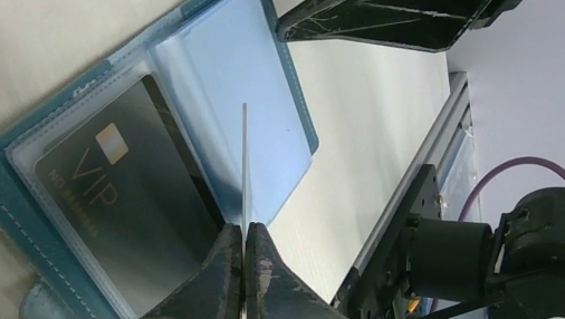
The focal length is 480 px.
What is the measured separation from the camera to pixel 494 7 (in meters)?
0.217

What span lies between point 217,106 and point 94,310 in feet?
0.294

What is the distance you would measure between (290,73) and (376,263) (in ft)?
0.549

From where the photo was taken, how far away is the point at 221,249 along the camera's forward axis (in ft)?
0.379

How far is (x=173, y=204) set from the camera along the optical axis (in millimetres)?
170

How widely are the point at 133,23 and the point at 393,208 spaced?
27.7 cm

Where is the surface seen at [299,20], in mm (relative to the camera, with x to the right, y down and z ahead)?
(7, -60, 212)

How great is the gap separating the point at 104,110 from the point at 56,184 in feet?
0.091

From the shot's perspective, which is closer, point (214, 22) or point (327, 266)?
point (214, 22)

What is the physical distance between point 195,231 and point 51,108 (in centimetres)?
7.0

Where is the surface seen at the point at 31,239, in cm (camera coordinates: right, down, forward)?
(-6.9, 2.2, 12.6)

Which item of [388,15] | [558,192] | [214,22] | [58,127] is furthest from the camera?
[558,192]

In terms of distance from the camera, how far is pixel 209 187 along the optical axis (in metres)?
0.188

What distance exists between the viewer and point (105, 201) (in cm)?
14.5

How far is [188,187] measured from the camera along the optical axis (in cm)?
17.6

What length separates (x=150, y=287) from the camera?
0.528ft

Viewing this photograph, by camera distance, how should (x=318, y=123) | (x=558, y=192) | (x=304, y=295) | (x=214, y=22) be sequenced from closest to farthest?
(x=304, y=295)
(x=214, y=22)
(x=318, y=123)
(x=558, y=192)

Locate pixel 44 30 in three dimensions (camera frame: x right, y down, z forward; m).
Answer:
(-0.070, -0.038, 0.137)

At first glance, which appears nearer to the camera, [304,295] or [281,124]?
[304,295]

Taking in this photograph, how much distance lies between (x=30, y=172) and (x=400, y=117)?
329mm

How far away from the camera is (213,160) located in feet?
0.624

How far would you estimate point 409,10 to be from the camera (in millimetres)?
216

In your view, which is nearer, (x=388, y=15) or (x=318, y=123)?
(x=388, y=15)
